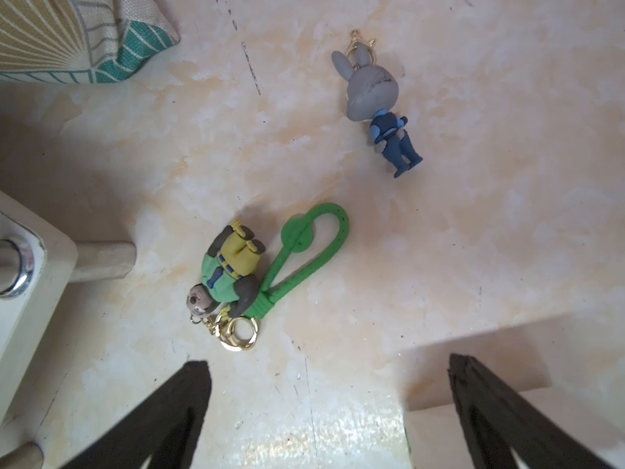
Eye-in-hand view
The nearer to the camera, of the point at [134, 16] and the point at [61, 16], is the point at [61, 16].
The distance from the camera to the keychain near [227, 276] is 17 cm.
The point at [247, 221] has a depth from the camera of 19 cm.
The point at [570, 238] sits 15 cm from the camera.
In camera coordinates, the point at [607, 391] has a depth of 14 cm.
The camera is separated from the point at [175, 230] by 20 cm.
